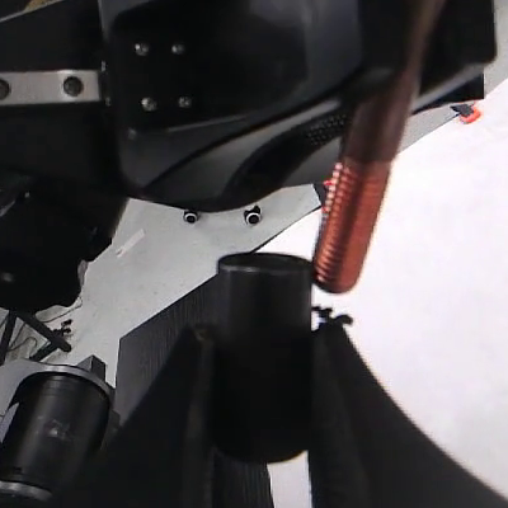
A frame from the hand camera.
### how wide would u say the black sleeve is
Measure in centimeters. Leave out the unit.
1.6

### In the real world, how long is the black sleeve? Measure in centimeters. Leave out the unit.
3.4

### the depth at the black sleeve? Measure in centimeters. Leave out the unit.
10.3

